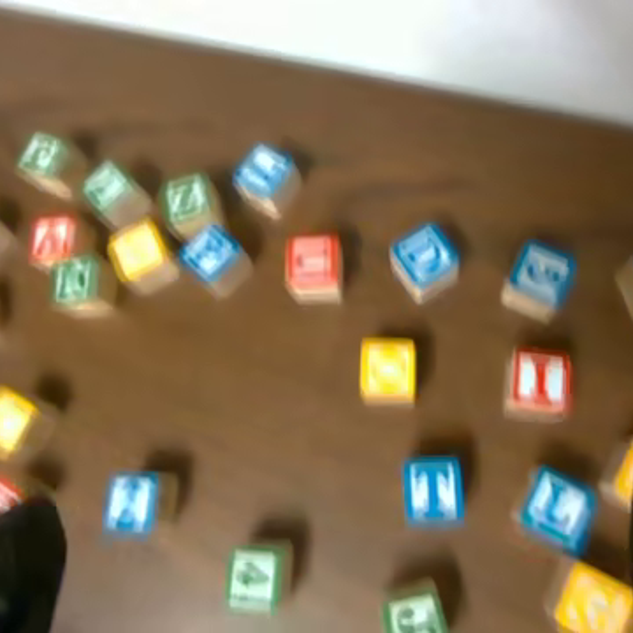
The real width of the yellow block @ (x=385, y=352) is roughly 3.0 centimetres.
